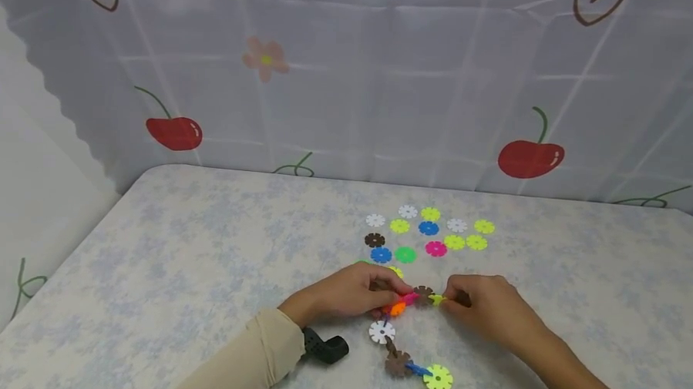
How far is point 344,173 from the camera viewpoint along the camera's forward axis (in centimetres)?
69.2

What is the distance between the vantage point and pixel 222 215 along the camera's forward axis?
2.060ft

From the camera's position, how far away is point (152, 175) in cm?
71.3

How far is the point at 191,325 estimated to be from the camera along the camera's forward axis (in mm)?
465

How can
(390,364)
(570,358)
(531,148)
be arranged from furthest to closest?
(531,148)
(390,364)
(570,358)

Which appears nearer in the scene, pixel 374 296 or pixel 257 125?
pixel 374 296

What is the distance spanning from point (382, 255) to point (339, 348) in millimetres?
185

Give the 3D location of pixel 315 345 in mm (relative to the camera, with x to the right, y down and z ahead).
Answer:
(-36, 193, 409)

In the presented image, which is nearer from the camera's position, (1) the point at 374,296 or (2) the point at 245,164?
(1) the point at 374,296

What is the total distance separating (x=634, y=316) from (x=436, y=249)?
10.59 inches

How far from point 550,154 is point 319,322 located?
1.517ft

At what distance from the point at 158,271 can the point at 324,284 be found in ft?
0.881

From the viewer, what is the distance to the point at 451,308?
0.456 meters

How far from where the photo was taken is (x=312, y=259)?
0.555m

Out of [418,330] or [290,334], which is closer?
[290,334]

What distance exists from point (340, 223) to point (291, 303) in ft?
0.713

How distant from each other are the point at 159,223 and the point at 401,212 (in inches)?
16.15

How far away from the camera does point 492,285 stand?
0.421 m

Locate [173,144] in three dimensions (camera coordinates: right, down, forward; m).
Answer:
(-0.328, -0.104, 0.697)

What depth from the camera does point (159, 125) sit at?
666 millimetres

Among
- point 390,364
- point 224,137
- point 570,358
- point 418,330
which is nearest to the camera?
point 570,358

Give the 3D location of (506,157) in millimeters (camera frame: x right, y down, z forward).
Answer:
(263, -66, 621)

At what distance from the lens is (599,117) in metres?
0.549
